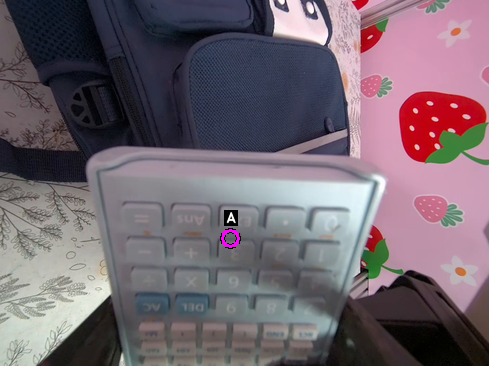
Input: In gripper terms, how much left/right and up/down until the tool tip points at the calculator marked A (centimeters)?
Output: Right: 0.1 centimetres, then up: 4.4 centimetres
